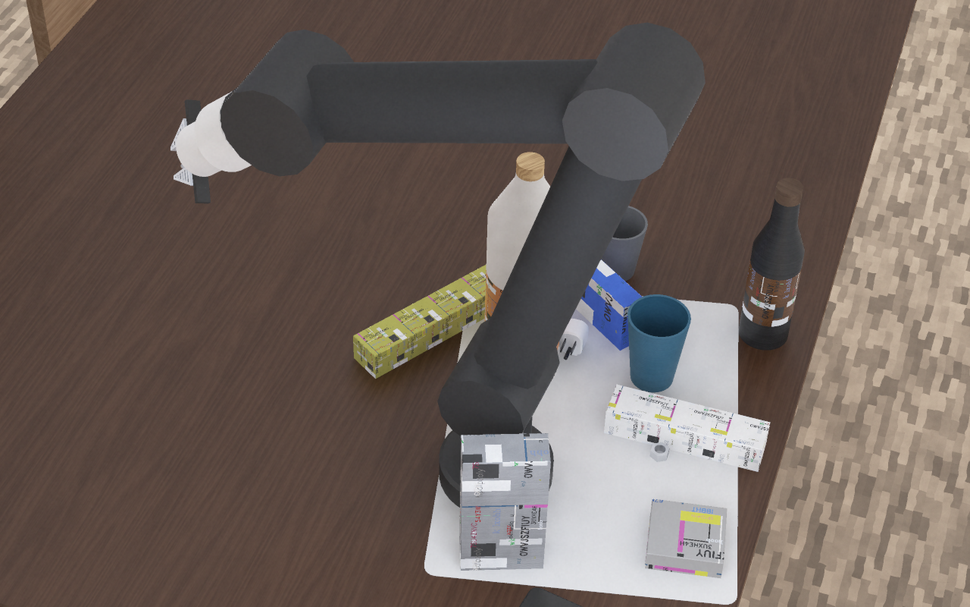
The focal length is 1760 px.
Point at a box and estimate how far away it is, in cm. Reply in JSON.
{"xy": [503, 501], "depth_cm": 178.9}
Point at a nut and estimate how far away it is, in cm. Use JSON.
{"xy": [658, 455], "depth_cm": 197.5}
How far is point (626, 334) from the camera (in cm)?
209.3
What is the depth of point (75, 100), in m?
2.435
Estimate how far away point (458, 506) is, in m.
1.924
